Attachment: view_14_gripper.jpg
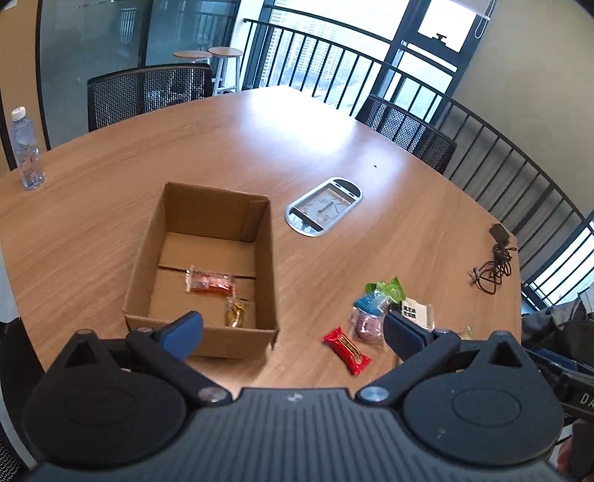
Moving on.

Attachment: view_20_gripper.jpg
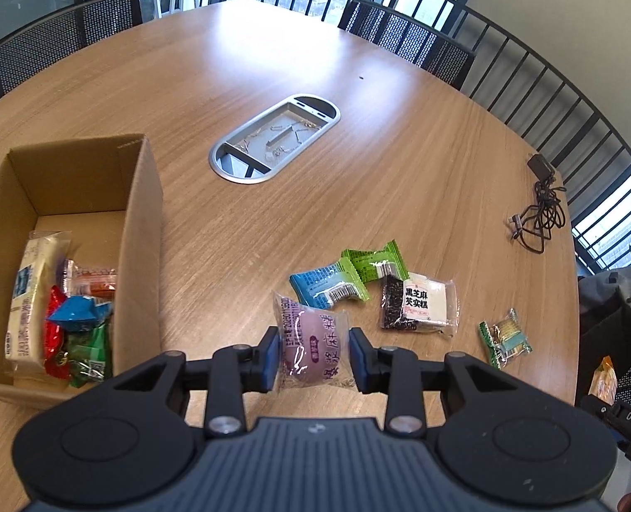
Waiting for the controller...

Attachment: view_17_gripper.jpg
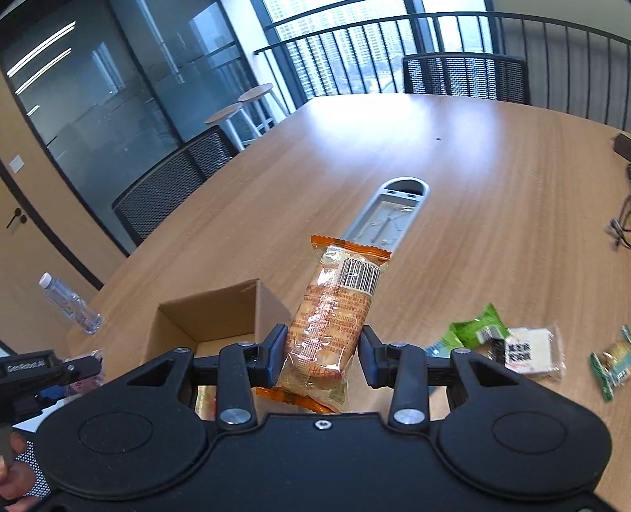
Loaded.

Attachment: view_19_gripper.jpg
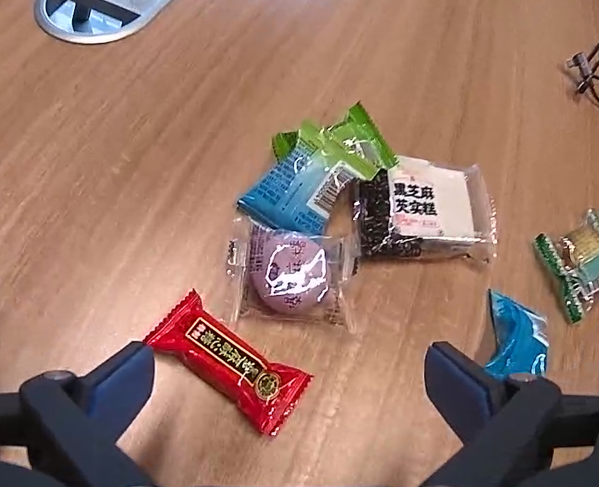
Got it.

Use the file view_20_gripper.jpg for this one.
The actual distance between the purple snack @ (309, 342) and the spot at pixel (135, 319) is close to 4.3 in.
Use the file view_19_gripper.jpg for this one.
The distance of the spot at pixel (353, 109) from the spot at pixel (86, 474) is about 10.6 in.
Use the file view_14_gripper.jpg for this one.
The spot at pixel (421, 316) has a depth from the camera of 16.9 in.
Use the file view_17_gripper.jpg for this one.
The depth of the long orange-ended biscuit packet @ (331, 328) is 5.1 in.
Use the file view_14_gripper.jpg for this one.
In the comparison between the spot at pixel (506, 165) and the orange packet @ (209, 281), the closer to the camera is the orange packet @ (209, 281).
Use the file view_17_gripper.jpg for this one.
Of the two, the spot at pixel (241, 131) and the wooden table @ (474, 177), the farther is the spot at pixel (241, 131).
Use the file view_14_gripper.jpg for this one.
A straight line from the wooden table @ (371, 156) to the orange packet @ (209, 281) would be 26.3 in long.
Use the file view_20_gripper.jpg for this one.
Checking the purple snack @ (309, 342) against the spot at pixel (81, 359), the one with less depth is the purple snack @ (309, 342).
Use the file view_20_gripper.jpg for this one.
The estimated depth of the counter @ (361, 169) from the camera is 16.0 in.
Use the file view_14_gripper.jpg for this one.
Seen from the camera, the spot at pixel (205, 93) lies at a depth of 34.0 in.
